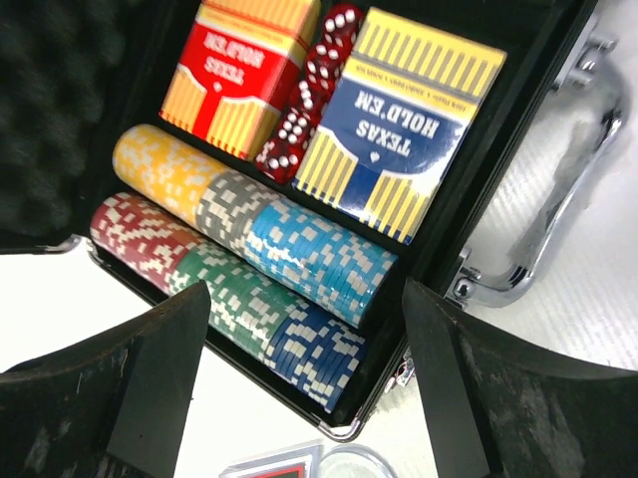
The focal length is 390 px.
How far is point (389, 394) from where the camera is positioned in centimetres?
21.5

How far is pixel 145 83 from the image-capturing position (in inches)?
8.77

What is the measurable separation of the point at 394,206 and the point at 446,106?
0.161 ft

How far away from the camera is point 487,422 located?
76 mm

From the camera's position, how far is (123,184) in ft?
0.780

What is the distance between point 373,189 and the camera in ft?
0.599

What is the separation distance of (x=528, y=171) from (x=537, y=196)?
13 millimetres

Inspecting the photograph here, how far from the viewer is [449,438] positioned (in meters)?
0.099

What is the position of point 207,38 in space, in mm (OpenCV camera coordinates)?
(-63, -113, 215)

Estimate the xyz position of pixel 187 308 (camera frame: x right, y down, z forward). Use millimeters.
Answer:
(-43, 21, 124)

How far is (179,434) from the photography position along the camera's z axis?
0.382ft

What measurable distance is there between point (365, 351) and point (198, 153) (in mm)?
139

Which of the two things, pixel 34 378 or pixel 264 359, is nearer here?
pixel 34 378

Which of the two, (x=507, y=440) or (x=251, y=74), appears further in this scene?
(x=251, y=74)

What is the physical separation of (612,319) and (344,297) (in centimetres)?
12.2

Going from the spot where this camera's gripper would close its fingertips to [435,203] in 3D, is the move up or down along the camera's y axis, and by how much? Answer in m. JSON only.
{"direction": "up", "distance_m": 0.037}

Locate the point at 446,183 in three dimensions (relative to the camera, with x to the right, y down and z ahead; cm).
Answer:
(5.5, -2.6, 17.4)

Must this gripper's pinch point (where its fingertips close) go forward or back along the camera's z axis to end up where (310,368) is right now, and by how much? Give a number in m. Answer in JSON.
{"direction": "forward", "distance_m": 0.032}

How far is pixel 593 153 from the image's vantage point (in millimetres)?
168

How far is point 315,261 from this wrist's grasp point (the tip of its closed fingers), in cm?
3.3

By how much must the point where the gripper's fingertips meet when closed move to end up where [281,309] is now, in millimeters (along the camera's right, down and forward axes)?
(-14, 14, 44)

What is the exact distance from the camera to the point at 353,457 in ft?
0.729

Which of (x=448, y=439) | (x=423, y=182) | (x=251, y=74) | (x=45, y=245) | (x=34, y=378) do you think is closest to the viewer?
(x=34, y=378)

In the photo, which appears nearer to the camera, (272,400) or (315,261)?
(315,261)

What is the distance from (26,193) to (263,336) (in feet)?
0.520

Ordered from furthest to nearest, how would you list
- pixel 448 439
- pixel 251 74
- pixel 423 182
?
pixel 251 74
pixel 423 182
pixel 448 439

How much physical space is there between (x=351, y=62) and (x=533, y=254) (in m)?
0.123
